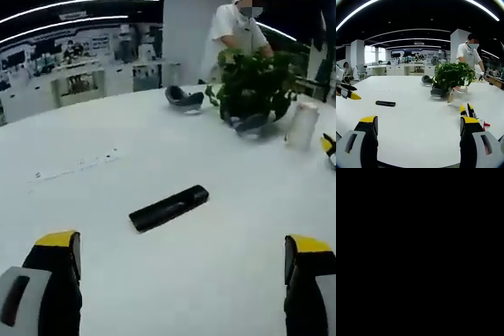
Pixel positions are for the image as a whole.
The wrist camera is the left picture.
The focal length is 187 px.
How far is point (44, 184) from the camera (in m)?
0.34
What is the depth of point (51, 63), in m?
2.88
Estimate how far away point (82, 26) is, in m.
2.88
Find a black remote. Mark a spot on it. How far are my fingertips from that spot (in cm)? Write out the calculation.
Where the fingertips would meet: pixel (180, 213), depth: about 12.4 cm
Black remote: pixel (168, 207), depth: about 30.1 cm
Ahead = object depth - fingertip depth = 30.1 - 12.4 = 17.7 cm
Right of the fingertips: about -2.3 cm
Down from the fingertips: about 6.1 cm
Straight-line distance = sqrt(ahead^2 + right^2 + down^2) = sqrt(17.7^2 + (-2.3)^2 + 6.1^2) = 18.9 cm
